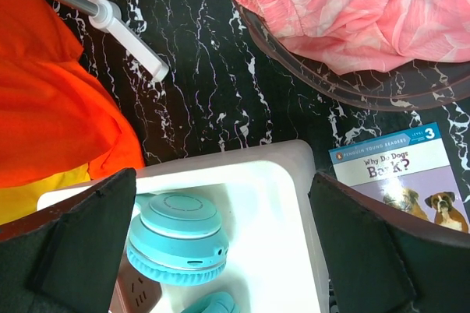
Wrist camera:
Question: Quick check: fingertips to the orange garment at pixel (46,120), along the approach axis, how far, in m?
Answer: Approx. 0.258 meters.

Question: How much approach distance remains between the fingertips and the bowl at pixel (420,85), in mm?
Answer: The bowl at pixel (420,85): 266 millimeters.

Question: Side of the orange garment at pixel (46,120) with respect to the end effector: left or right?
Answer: The orange garment at pixel (46,120)? left.

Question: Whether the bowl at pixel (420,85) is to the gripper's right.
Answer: Yes.

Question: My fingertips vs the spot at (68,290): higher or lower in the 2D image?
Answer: In the 2D image, the fingertips appear higher than the spot at (68,290).

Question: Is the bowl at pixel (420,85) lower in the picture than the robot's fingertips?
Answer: No.

